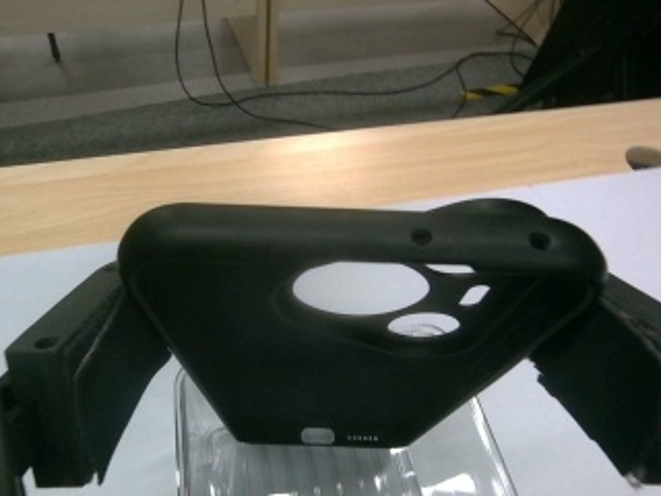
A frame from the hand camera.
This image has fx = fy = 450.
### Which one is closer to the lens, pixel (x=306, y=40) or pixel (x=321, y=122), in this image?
pixel (x=321, y=122)

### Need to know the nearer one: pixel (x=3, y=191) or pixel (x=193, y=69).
pixel (x=3, y=191)

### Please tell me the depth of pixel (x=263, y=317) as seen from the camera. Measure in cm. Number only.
8

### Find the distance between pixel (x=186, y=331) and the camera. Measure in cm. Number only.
9

